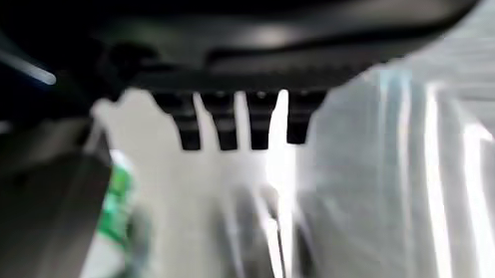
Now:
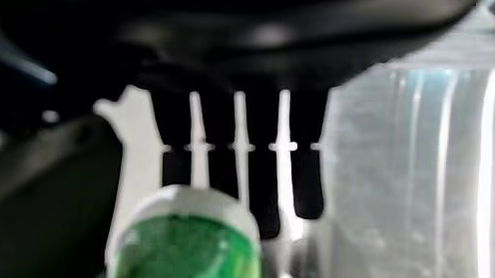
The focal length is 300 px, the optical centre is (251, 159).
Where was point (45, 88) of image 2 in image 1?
on the gripper
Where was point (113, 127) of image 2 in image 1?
on the gripper
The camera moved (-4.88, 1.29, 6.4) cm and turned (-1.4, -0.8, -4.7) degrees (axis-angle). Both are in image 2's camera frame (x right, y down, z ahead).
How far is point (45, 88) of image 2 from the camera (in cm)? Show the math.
In image 1: it moves with the camera, so can't triangulate
Depth ~ 6.4 cm
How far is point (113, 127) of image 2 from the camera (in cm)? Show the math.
In image 1: it moves with the camera, so can't triangulate
Depth ~ 7.0 cm
